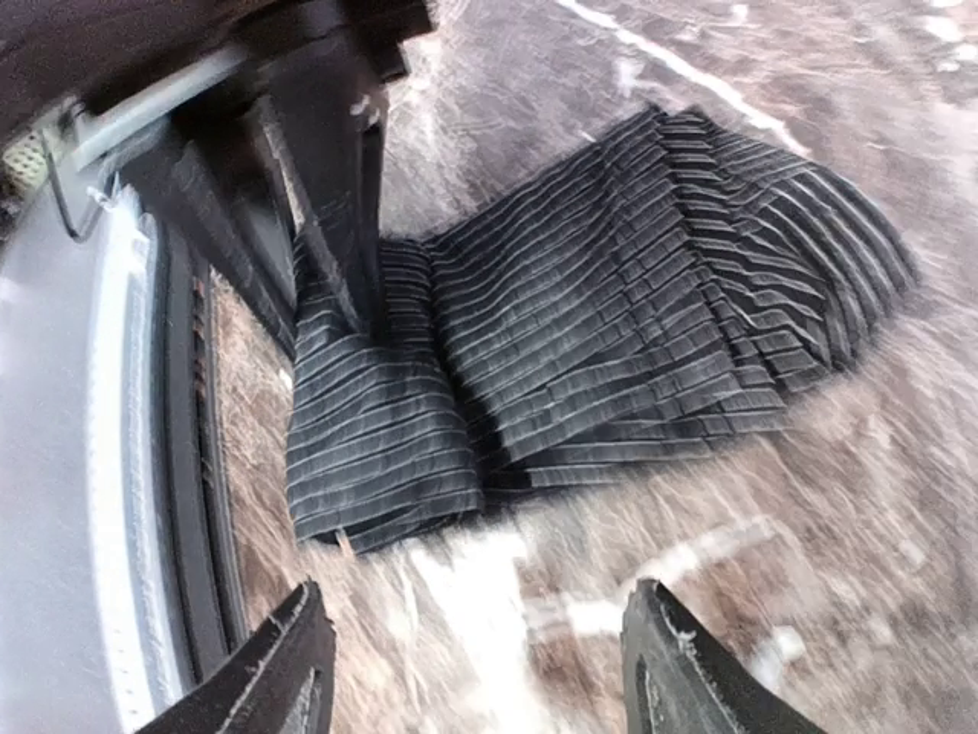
(1) I'd like the distance from the camera to the striped cloth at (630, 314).
Solution: 0.121 m
(2) What lateral and vertical jog brings the TCP onto the line toward the striped cloth?
Solution: right: 0.036 m, up: 0.046 m
